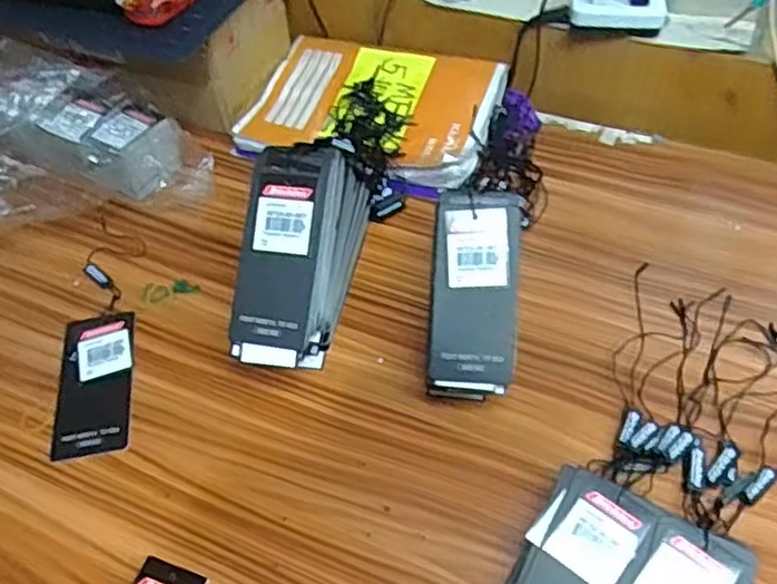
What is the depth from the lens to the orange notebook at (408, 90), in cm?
62.1
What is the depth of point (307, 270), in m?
0.45
